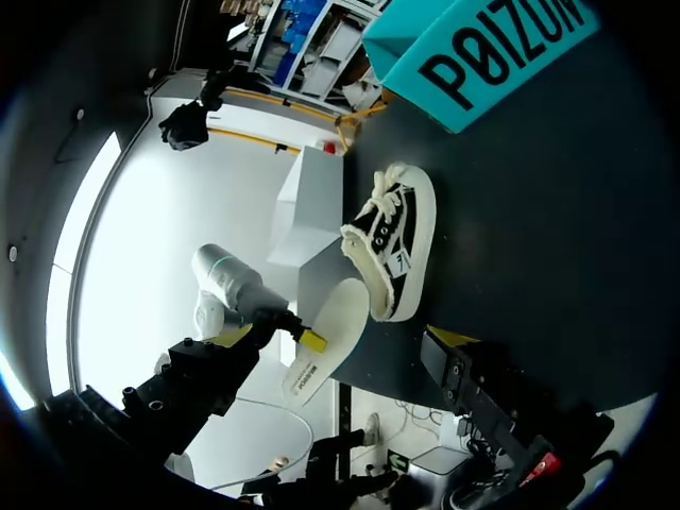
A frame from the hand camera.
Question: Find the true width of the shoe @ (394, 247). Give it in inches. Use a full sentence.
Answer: Width-wise, the shoe @ (394, 247) comes in at 5.3in.

